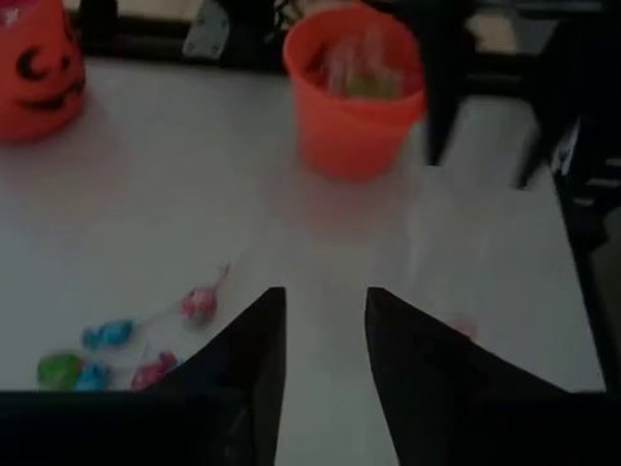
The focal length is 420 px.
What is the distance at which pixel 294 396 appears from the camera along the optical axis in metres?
0.33

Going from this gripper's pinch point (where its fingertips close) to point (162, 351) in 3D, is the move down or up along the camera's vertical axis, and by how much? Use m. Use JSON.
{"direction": "down", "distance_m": 0.077}

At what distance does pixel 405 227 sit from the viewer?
416mm

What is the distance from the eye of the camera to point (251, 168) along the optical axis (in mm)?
445

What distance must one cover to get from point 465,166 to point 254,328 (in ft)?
1.41

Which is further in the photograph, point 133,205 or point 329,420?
point 133,205

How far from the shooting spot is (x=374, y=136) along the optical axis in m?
0.38

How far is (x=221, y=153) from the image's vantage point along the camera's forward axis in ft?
1.49

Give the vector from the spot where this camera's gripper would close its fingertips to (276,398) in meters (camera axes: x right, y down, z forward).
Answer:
(-0.012, 0.014, -0.025)

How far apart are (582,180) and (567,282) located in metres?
0.29

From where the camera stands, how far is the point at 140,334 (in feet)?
1.13

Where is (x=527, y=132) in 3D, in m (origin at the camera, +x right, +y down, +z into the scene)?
(0.249, -0.115, 0.493)

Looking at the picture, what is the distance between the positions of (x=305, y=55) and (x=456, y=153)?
0.646ft

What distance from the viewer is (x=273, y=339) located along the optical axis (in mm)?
78

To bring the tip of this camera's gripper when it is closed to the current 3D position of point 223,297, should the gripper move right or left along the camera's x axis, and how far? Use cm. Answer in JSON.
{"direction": "left", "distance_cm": 8.2}

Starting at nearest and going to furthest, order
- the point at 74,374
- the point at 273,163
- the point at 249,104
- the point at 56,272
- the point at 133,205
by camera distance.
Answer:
1. the point at 74,374
2. the point at 56,272
3. the point at 133,205
4. the point at 273,163
5. the point at 249,104

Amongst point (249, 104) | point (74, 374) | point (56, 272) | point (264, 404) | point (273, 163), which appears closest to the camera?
point (264, 404)

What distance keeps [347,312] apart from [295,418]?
9.7 centimetres

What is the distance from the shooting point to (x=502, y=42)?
568mm

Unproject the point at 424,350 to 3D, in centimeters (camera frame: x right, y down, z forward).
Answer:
(2.0, 2.0, 7.3)

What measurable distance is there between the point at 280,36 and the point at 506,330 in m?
0.41

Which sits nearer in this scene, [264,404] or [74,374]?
[264,404]

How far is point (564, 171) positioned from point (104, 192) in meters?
0.49

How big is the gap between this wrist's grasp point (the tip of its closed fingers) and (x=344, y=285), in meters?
0.27

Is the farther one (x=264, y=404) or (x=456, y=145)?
(x=456, y=145)

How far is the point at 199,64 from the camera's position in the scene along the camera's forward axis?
523 millimetres

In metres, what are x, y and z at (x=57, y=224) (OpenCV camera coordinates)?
(-0.246, -0.008, 0.395)
